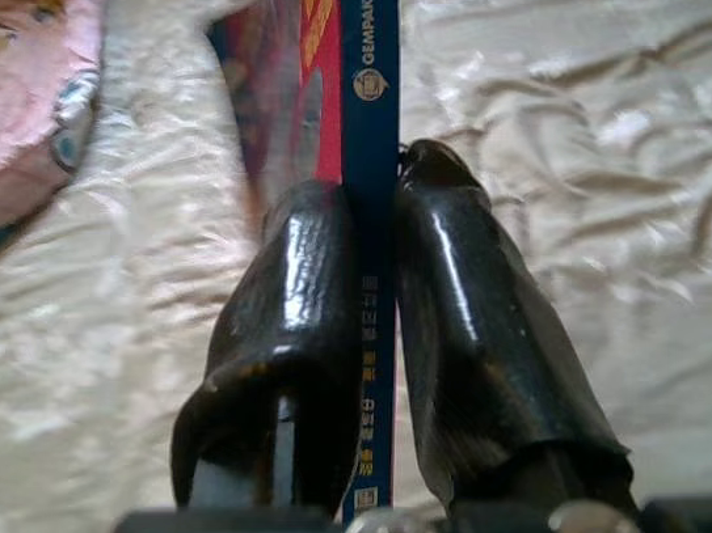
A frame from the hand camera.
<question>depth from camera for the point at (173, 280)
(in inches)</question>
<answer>About 21.2 in from the camera.</answer>
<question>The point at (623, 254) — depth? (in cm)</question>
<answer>Roughly 48.4 cm.</answer>
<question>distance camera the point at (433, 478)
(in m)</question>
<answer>That's 0.078 m.</answer>
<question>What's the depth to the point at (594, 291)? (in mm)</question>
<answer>Roughly 465 mm.</answer>
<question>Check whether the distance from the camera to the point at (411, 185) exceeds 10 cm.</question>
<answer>no</answer>
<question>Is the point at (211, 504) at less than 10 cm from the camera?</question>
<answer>yes</answer>
